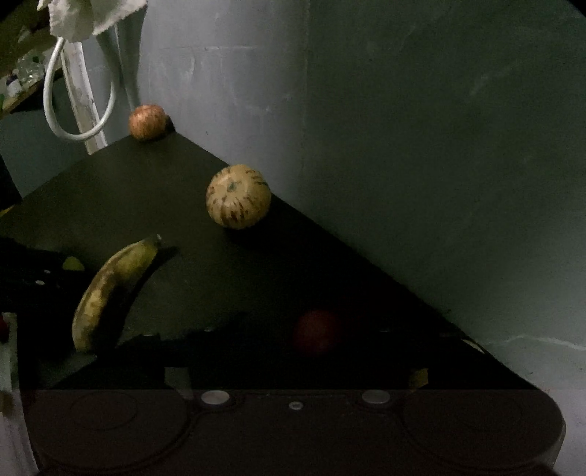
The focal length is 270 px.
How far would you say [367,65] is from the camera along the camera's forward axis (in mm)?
131

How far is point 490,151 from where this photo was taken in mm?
108

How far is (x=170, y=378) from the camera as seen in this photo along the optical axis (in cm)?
15.0

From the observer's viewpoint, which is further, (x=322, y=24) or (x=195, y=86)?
(x=195, y=86)

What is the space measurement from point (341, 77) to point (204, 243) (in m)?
0.171

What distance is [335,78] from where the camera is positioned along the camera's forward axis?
0.153 meters

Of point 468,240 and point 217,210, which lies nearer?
point 468,240

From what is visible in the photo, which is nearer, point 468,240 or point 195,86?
point 468,240

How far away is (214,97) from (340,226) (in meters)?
0.201

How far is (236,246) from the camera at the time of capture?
0.227m

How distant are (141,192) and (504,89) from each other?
341 mm

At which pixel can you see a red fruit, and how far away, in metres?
(318,331), 0.151 metres

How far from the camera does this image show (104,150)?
1.198ft

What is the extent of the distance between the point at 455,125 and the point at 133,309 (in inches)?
9.69

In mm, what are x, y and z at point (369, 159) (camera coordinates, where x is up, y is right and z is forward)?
(63, 49, 173)

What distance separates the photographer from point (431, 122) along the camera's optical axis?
0.126 meters

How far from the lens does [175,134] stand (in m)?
0.381

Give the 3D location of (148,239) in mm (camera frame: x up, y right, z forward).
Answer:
(10, -117, 195)
